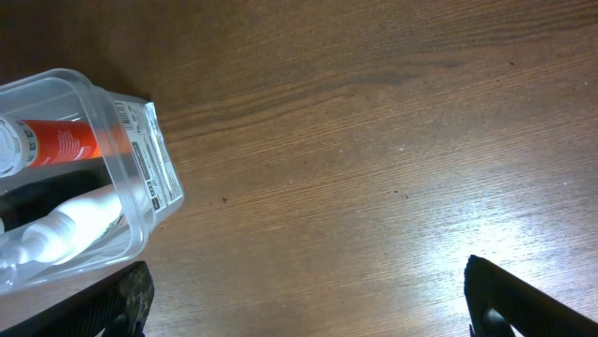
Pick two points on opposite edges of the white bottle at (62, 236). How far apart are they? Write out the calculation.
Actual span ≈ 3.1 cm
Endpoints: (49, 214), (74, 255)
Span in pixels = sqrt((74 - 49)^2 + (255 - 214)^2) = 48 px
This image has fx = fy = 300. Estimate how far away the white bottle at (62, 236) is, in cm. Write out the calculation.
Distance = focal length * actual span / span in pixels = 300 * 3.1 / 48 = 19.4 cm
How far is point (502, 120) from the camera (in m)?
0.27
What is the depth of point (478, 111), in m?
0.27
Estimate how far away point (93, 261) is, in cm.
21.1
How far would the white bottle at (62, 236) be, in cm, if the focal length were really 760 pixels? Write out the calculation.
Distance = focal length * actual span / span in pixels = 760 * 3.1 / 48 = 49.1 cm
